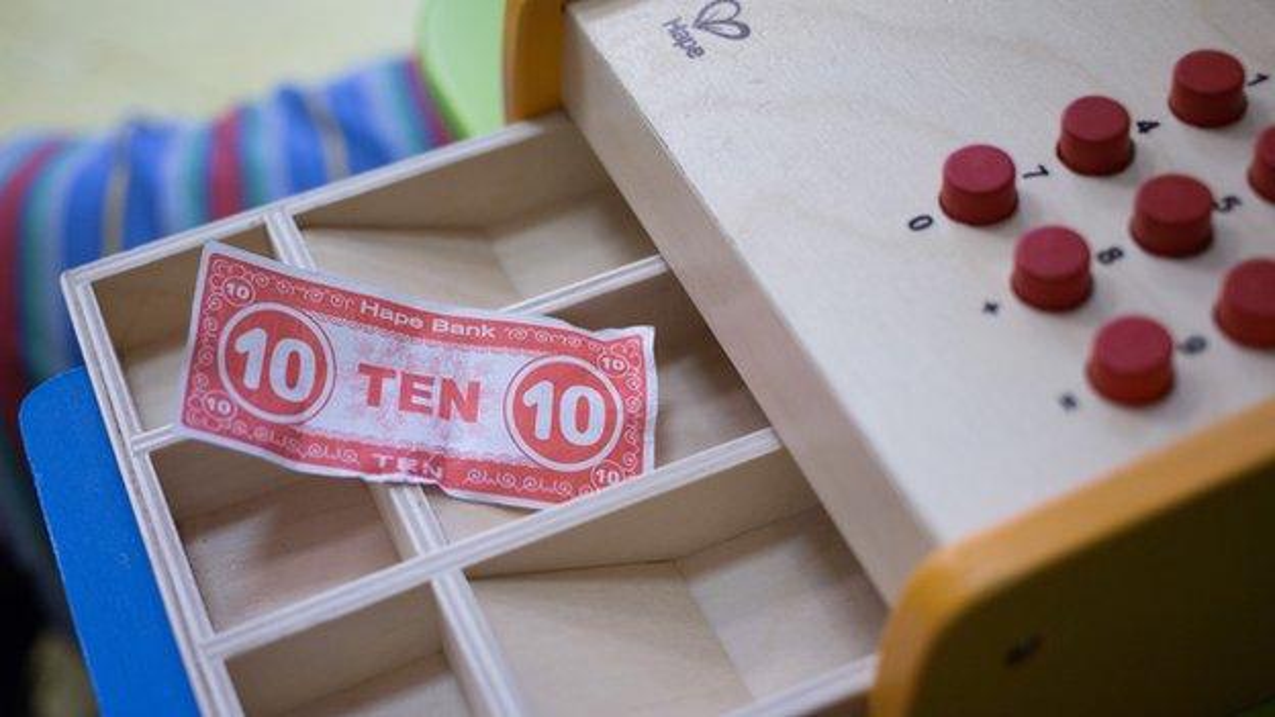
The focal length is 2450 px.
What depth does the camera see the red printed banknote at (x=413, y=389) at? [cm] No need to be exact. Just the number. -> 51
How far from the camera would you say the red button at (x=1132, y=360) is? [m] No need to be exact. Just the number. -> 0.43
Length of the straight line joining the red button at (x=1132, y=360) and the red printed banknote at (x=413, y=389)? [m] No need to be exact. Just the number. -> 0.16
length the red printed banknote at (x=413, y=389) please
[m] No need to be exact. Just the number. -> 0.10
